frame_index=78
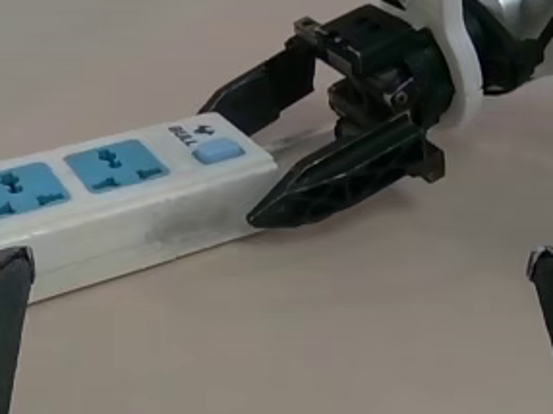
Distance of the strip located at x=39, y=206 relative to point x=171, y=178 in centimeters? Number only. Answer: 5.1
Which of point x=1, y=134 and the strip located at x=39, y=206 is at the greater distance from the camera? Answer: point x=1, y=134
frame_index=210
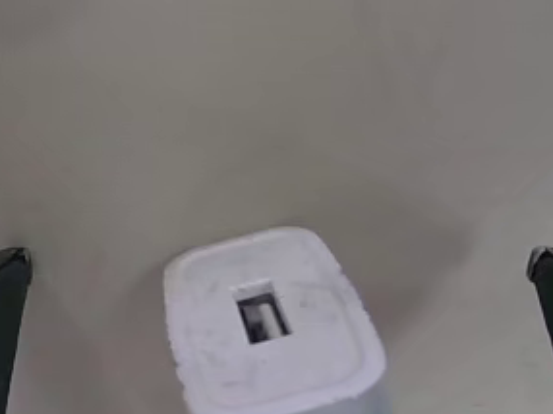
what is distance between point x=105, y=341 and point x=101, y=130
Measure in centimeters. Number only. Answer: 3.2
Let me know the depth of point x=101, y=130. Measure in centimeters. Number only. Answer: 9.7
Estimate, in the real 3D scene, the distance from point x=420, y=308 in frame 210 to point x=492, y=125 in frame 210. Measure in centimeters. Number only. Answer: 3.0
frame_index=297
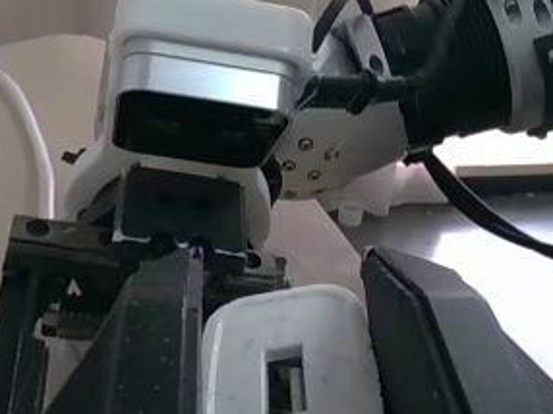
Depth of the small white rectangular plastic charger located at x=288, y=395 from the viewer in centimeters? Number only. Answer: 8.8
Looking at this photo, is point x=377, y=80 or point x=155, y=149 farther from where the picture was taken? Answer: point x=377, y=80
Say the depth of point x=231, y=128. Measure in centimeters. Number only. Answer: 19.2
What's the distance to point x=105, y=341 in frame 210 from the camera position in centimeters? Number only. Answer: 11.0
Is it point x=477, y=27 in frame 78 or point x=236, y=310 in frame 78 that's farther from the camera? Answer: point x=477, y=27 in frame 78
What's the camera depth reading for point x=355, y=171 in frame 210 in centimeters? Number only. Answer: 10.7
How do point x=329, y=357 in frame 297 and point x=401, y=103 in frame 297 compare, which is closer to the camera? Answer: point x=329, y=357 in frame 297
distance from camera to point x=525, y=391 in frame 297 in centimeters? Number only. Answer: 6.9
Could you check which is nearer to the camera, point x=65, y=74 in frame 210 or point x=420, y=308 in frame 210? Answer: point x=65, y=74 in frame 210
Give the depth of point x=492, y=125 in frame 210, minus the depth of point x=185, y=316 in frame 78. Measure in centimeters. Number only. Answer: -15.8
